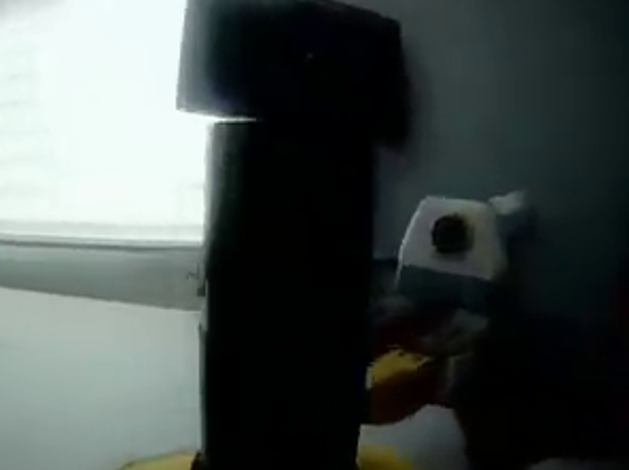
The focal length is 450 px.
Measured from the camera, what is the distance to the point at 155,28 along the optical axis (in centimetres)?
135.8

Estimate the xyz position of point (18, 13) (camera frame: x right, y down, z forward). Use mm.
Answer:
(-1251, -1007, 1468)

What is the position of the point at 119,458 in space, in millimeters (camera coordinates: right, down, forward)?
(-137, 161, 271)

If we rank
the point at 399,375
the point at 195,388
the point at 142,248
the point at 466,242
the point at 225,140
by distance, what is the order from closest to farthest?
the point at 225,140
the point at 399,375
the point at 466,242
the point at 195,388
the point at 142,248

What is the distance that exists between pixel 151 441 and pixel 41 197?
1434 mm

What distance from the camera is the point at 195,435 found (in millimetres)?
331

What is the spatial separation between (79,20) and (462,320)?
5.762ft

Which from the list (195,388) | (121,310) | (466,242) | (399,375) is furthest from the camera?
(121,310)

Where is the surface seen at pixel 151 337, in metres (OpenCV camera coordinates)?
(-0.253, 0.160, 0.655)

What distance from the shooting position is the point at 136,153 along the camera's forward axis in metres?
1.352

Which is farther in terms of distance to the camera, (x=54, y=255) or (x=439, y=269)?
(x=54, y=255)

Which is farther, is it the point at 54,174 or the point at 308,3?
the point at 54,174

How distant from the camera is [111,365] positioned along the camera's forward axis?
486 mm

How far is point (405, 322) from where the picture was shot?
255 millimetres

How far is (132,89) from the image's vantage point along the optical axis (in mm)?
1362

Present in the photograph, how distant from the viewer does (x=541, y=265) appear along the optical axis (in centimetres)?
109.2

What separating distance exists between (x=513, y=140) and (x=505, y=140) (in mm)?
24

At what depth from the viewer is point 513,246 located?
26.1cm

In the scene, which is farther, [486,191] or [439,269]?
[486,191]

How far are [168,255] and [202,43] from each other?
68.0 centimetres

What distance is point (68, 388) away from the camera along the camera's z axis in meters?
0.391

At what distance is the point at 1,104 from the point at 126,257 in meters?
0.923

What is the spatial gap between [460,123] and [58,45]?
1468mm
